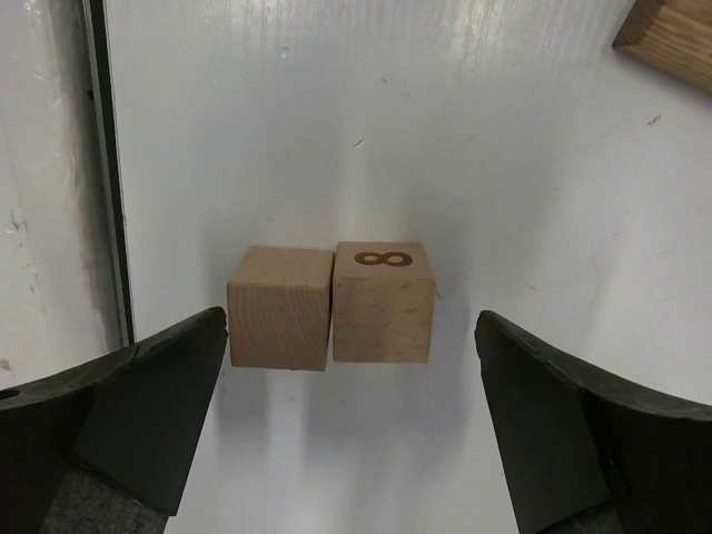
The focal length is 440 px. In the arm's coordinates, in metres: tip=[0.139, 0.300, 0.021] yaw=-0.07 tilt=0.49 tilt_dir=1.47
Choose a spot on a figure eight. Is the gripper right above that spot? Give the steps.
Figure eight: at (385, 304)
Spot straight below the gripper: (349, 318)
Error right in the picture: about 0.011 m
Error up in the picture: about 0.015 m
Picture right, in the arm's axes = (cos(yaw), sin(yaw)) = (cos(-0.07), sin(-0.07)) = (0.998, -0.070)
Picture up, in the arm's axes = (-sin(yaw), cos(yaw)) = (0.070, 0.998)
Move = error right * picture right + error up * picture up = 0.011 * (0.998, -0.070) + 0.015 * (0.070, 0.998) = (0.012, 0.014) m
Target = tip + move = (0.139, 0.300) + (0.012, 0.014) = (0.151, 0.314) m
Length of the move = sqrt(0.012^2 + 0.014^2) = 0.018 m
Lined up (within 0.02 m)? 0.018 < 0.02, so yes
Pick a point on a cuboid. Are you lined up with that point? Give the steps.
Cuboid: at (668, 39)
Spot straight below the gripper: (349, 318)
Error right in the picture: about 0.085 m
Error up in the picture: about 0.085 m
Picture right, in the arm's axes = (cos(yaw), sin(yaw)) = (cos(-0.07), sin(-0.07)) = (0.998, -0.070)
Picture up, in the arm's axes = (-sin(yaw), cos(yaw)) = (0.070, 0.998)
Move = error right * picture right + error up * picture up = 0.085 * (0.998, -0.070) + 0.085 * (0.070, 0.998) = (0.091, 0.079) m
Target = tip + move = (0.139, 0.300) + (0.091, 0.079) = (0.230, 0.379) m
Length of the move = sqrt(0.091^2 + 0.079^2) = 0.121 m
Lined up (within 0.02 m)? 0.121 >= 0.02, so no
